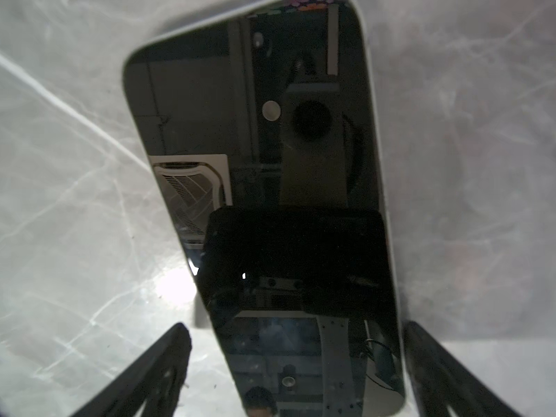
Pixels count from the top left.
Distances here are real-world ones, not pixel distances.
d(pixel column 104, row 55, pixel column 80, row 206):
5 centimetres.
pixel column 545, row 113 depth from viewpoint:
6 centimetres.
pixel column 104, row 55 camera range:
7 centimetres.
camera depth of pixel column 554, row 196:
7 centimetres.
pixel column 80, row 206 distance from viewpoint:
9 centimetres.
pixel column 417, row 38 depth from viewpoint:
6 centimetres.
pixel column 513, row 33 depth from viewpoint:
6 centimetres.
